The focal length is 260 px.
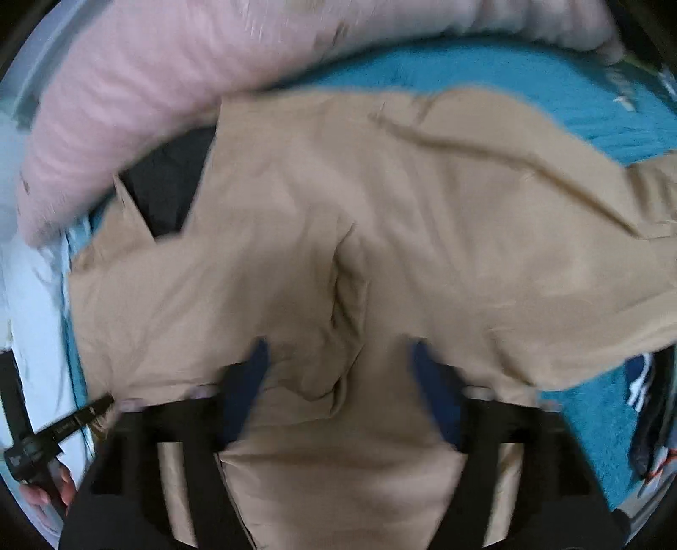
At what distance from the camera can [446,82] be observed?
6.65 inches

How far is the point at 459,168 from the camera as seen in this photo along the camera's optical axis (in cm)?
12.3

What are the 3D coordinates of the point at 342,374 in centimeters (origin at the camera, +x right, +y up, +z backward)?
(0.2, -5.1, -12.8)

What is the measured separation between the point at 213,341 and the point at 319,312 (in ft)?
0.260

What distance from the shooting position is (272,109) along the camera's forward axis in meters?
0.179

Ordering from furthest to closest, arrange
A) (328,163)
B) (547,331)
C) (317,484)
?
1. (328,163)
2. (317,484)
3. (547,331)

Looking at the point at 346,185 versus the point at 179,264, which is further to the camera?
the point at 179,264

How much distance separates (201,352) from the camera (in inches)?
6.20

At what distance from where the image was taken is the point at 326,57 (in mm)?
180

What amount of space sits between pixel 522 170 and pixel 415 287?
0.088 metres

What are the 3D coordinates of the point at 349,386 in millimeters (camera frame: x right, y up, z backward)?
(5, -57, -126)

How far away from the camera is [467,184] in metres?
0.121

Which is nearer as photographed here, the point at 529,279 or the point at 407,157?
the point at 529,279

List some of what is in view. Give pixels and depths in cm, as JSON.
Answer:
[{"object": "pink pillow", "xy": [177, 84], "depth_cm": 14.7}]

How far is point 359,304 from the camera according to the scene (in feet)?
0.429

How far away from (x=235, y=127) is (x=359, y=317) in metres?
0.184

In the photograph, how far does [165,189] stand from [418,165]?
213mm

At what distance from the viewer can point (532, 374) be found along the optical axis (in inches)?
3.44
